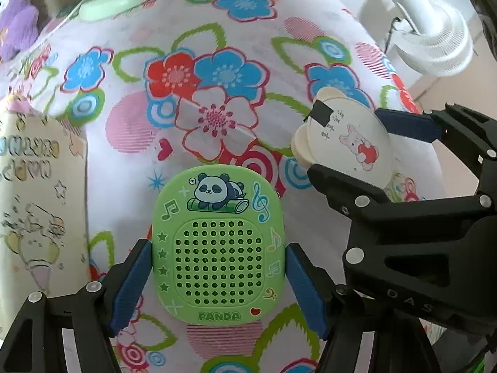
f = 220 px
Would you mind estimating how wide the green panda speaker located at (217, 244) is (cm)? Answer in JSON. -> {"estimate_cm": 7.2}
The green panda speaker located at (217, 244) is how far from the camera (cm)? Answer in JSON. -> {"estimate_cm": 11.2}
